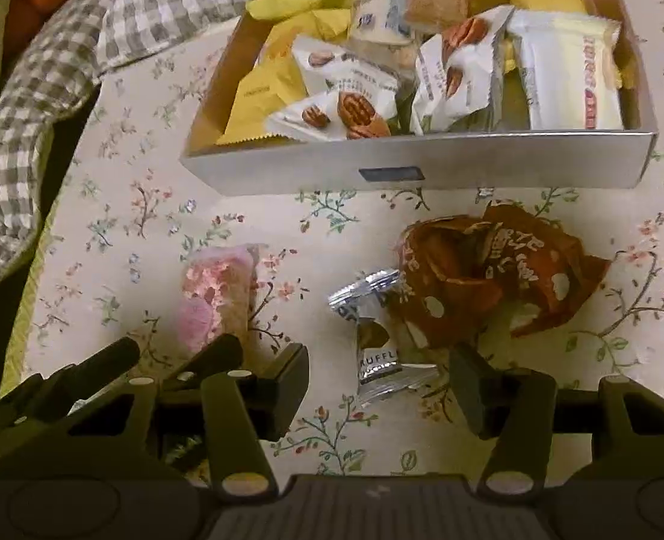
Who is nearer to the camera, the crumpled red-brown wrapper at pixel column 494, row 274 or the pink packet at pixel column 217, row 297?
The crumpled red-brown wrapper

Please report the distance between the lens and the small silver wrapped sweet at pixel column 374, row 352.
19.3 cm

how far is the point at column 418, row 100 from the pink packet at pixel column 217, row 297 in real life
14.1 cm

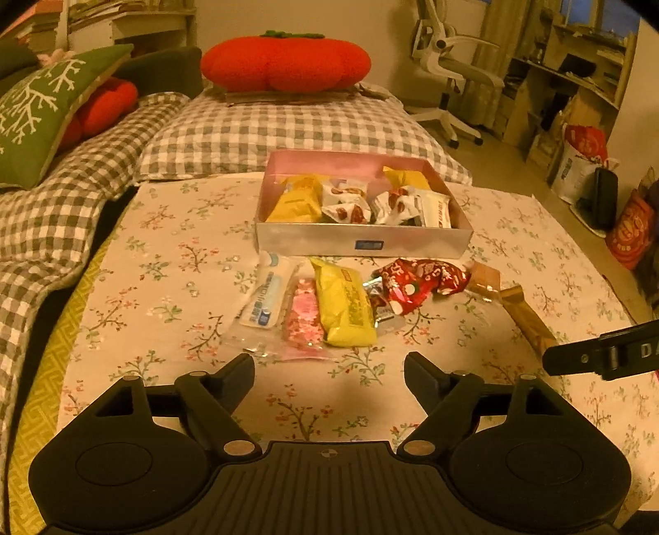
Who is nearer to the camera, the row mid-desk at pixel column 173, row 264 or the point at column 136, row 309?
The point at column 136, row 309

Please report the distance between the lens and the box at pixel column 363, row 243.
33.1 cm

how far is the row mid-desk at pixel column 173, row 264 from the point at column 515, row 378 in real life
37.7 cm

